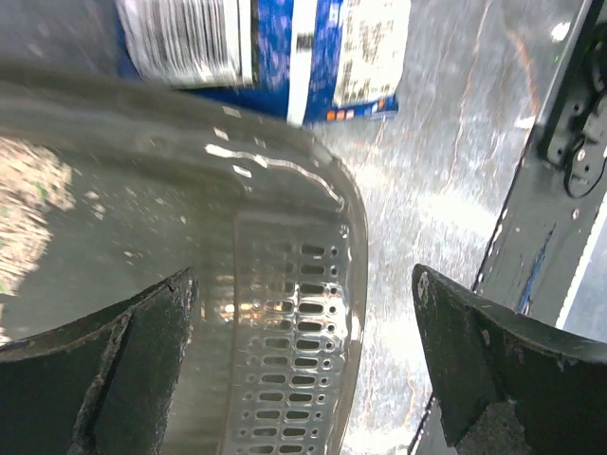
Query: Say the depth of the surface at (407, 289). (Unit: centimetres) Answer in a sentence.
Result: From the viewpoint of this photo, the surface at (407, 289) is 29.8 cm away.
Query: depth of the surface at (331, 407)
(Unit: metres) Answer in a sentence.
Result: From the lens, the surface at (331, 407) is about 0.201 m away.
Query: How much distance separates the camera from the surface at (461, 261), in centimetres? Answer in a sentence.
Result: From the lens, the surface at (461, 261) is about 31.3 cm away.
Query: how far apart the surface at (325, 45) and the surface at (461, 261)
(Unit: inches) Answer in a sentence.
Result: A straight line from the surface at (325, 45) to the surface at (461, 261) would be 8.3 in long.
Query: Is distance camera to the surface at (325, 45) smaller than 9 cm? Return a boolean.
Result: False
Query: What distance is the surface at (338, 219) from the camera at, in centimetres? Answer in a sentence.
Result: The surface at (338, 219) has a depth from the camera of 17.8 cm.
